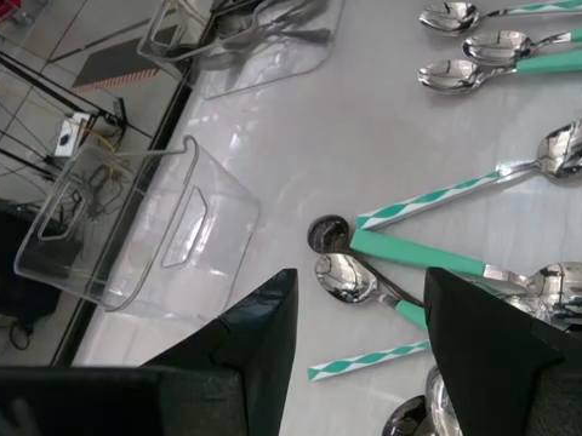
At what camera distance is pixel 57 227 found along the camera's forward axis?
0.499 meters

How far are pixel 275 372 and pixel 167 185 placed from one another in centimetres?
50.4

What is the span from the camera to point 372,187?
0.354 metres

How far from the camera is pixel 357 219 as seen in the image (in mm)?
338

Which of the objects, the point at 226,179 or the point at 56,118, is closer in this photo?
the point at 226,179

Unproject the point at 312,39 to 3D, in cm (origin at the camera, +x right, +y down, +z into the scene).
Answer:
(2.8, -23.2, 50.9)

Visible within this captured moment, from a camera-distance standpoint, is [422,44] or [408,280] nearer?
[408,280]

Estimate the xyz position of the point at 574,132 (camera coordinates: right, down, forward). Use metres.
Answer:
(0.191, -0.058, 0.250)

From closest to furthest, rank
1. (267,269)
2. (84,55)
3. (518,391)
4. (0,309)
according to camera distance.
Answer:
1. (518,391)
2. (267,269)
3. (0,309)
4. (84,55)

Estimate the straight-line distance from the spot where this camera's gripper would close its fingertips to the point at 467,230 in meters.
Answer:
0.212

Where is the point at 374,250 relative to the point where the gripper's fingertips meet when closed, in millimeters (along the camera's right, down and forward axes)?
(49, 6, 205)

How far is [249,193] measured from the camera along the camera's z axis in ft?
1.419

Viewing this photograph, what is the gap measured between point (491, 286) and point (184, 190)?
0.824ft

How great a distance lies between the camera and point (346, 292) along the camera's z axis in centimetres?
30.8

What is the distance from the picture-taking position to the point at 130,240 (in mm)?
544

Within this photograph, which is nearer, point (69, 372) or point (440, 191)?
point (69, 372)

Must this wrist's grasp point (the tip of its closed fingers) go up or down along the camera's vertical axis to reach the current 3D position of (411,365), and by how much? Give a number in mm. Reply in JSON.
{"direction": "down", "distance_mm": 83}

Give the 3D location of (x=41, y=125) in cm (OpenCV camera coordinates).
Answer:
(-196.1, -73.2, 323.6)

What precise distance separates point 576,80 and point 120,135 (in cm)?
291.2

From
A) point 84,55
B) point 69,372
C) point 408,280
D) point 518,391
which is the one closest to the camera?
point 69,372

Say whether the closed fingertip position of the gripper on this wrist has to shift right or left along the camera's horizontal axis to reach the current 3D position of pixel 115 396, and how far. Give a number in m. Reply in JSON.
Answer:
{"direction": "left", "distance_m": 0.034}

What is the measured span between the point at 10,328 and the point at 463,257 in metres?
2.942

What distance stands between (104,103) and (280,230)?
323.6 centimetres

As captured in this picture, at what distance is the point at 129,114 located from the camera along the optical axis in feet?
9.525

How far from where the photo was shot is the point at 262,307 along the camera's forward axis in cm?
8.0

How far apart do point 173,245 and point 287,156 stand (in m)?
0.166

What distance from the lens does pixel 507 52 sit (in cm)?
31.6
